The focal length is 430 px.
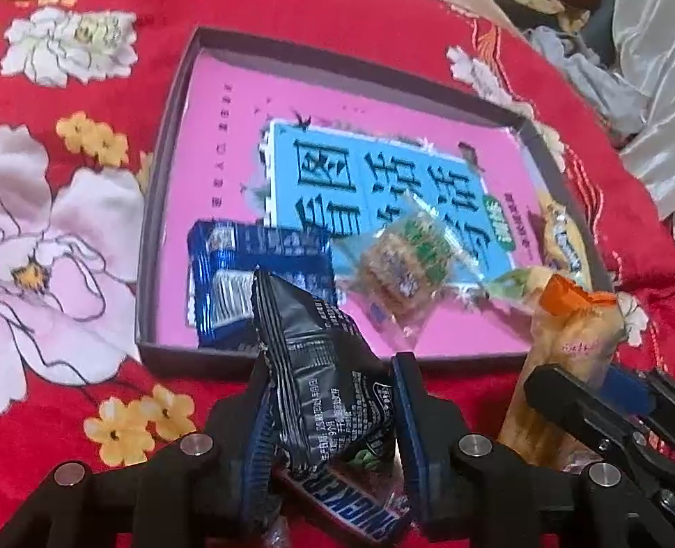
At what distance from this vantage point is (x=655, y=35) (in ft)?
3.905

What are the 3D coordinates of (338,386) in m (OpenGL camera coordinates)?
(0.000, -0.026, -0.099)

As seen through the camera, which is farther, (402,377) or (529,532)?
(402,377)

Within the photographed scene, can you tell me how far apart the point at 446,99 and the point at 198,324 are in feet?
0.910

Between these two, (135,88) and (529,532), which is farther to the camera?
(135,88)

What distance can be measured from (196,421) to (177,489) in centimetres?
9.5

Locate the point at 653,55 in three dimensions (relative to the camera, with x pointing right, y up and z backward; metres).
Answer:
(1.292, 0.871, -1.228)

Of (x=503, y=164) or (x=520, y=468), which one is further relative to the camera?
(x=503, y=164)

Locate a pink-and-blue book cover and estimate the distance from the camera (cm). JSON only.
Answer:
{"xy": [238, 138], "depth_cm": 24.7}

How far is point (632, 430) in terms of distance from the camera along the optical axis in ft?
0.390

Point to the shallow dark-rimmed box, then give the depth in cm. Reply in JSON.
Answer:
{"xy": [168, 164], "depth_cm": 21.1}

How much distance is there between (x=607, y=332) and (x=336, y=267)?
137mm

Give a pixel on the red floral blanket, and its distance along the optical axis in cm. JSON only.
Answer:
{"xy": [1, 262], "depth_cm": 15.7}

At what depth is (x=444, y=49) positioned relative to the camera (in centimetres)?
44.3

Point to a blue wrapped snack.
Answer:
[246,277]

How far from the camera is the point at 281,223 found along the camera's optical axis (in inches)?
9.01

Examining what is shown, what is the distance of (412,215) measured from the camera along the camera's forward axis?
8.68 inches

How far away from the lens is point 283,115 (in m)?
0.272

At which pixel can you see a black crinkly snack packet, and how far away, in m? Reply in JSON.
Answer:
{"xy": [321, 373], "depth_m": 0.098}

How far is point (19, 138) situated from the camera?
0.552 feet

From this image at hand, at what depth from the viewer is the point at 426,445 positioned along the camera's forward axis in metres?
0.080

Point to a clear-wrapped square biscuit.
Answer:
[406,262]

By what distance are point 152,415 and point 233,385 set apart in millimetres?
36
